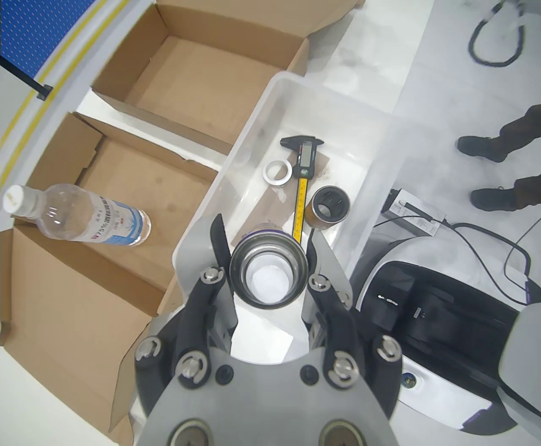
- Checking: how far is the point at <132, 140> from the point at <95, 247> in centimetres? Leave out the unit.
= 20.2
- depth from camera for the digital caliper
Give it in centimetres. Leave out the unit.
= 32.9
